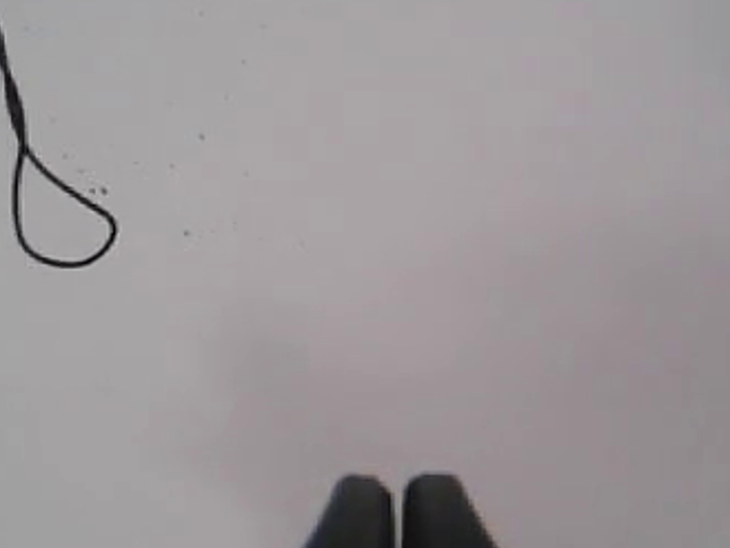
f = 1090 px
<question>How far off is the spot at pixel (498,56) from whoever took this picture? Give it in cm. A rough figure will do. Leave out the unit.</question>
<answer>56</answer>
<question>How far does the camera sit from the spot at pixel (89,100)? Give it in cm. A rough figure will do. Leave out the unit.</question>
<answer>63</answer>
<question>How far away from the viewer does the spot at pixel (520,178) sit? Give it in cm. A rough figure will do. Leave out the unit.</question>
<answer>58</answer>
